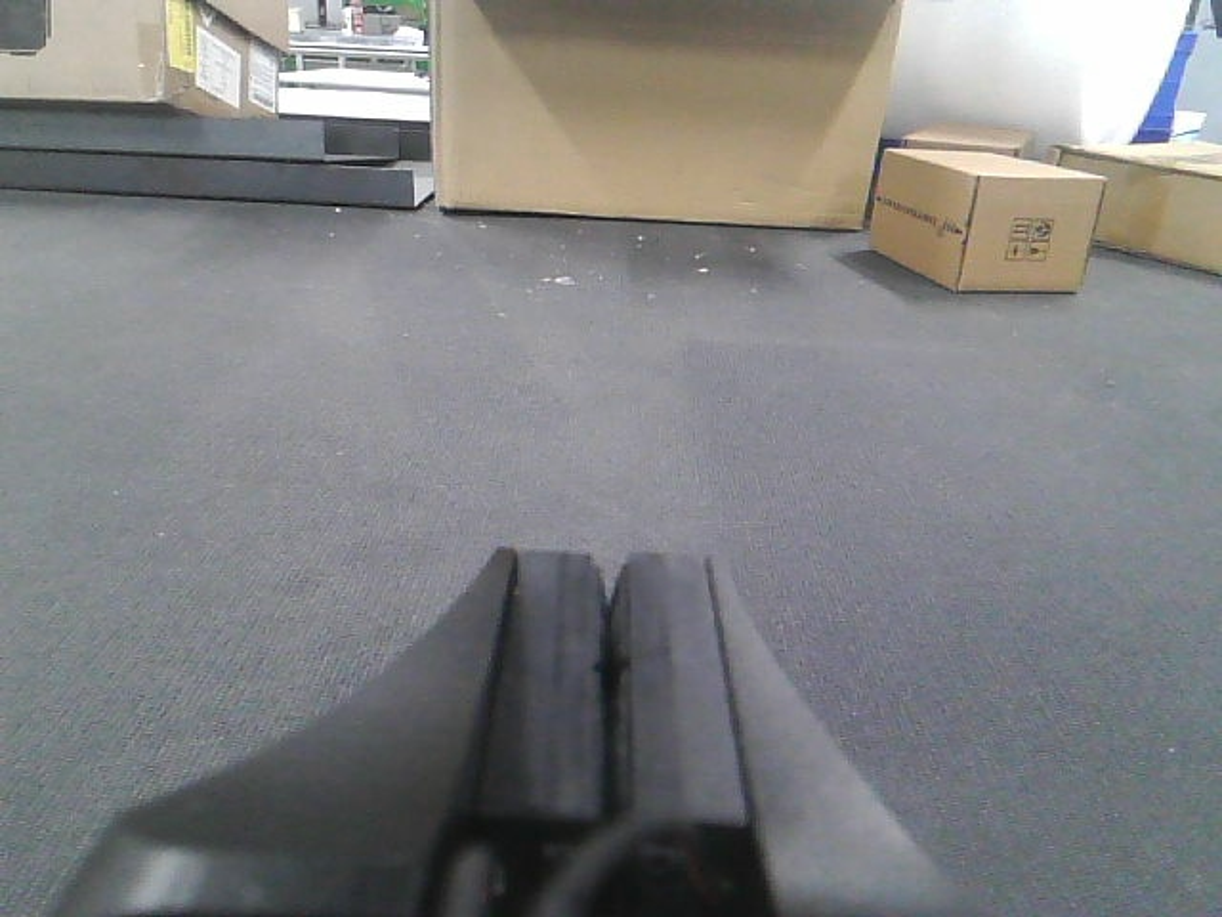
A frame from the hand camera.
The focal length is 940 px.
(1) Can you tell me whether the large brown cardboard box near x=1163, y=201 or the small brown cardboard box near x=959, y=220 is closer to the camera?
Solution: The nearer one is the small brown cardboard box.
